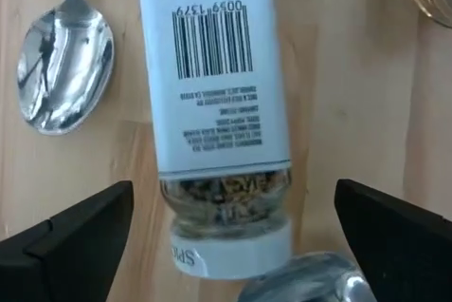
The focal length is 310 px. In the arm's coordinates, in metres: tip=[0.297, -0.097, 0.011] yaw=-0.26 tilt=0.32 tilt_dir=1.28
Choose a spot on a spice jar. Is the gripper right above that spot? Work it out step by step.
Spice jar: at (214, 107)
Going straight down, the gripper lands at: (235, 192)
Gap right in the image: about -0.008 m
Gap up in the image: about 0.028 m
Image right, in the arm's axes = (cos(yaw), sin(yaw)) = (cos(-0.26), sin(-0.26)) = (0.966, -0.257)
Image up, in the arm's axes = (-sin(yaw), cos(yaw)) = (0.257, 0.966)
Move = gap right * image right + gap up * image up = -0.008 * (0.966, -0.257) + 0.028 * (0.257, 0.966) = (-0.001, 0.029) m
New position = tip + move = (0.297, -0.097) + (-0.001, 0.029) = (0.296, -0.068) m
Distance to move = sqrt((-0.001)^2 + 0.029^2) = 0.029 m
Lined up (within 0.02 m)? 0.029 >= 0.02, so no
